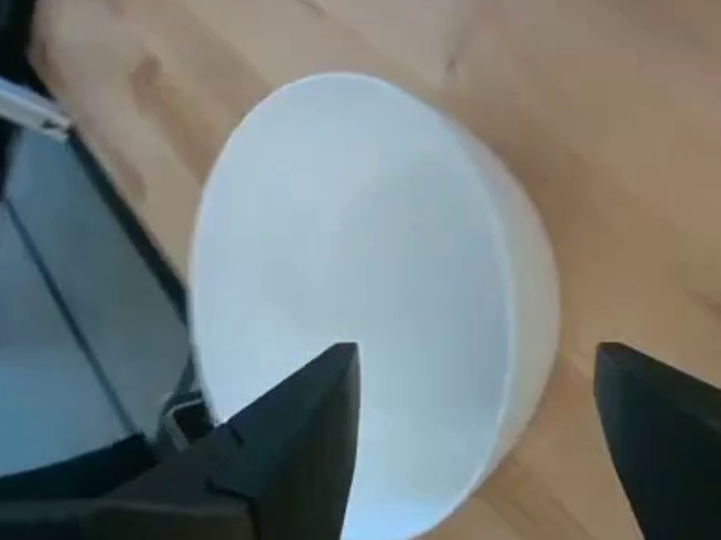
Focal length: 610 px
The white bowl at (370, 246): how far in front of the fingers, along the direction the hand points? I need it in millimeters. Roughly is fine. Answer: 156
If I wanted my jaws lined up with the white bowl, how far would I slide sideways? I need it in millimeters. Roughly is fine. Count left as positive. Answer: +39
